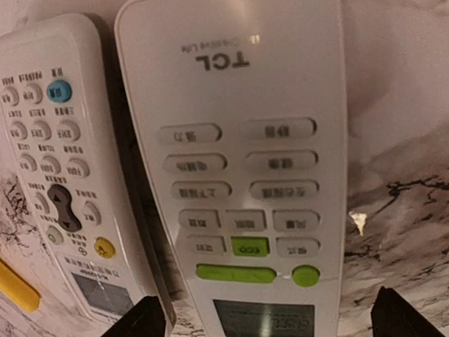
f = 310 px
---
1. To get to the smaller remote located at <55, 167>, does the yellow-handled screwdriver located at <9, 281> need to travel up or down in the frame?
up
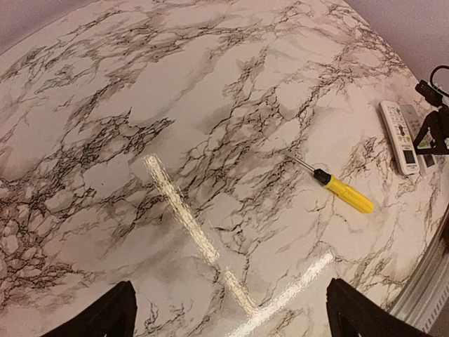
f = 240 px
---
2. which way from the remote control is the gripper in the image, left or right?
left
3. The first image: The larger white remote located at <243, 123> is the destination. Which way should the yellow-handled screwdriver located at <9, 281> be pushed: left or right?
right
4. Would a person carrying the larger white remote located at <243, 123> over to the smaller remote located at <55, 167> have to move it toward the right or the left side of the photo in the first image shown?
left
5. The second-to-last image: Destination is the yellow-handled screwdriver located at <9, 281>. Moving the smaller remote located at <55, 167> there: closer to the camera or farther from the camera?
farther
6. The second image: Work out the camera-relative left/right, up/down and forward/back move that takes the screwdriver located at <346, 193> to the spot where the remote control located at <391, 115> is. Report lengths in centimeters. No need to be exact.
12 to the right, 12 up, 5 forward
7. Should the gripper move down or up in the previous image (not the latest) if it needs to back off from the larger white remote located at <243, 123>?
down
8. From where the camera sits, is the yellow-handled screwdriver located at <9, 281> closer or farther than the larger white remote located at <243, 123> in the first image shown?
farther
